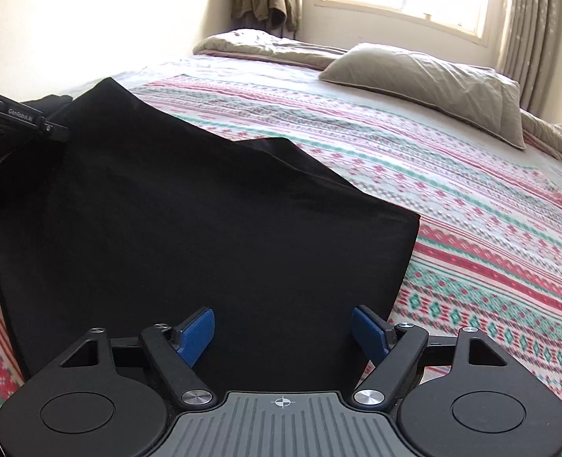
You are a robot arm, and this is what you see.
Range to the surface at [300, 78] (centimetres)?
75
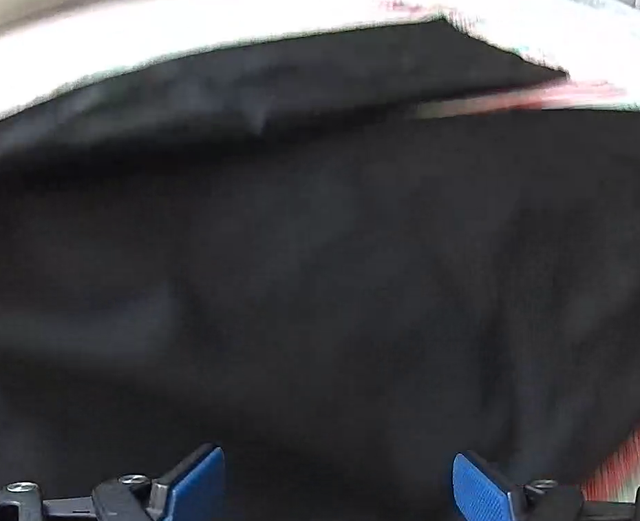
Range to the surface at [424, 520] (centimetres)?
15
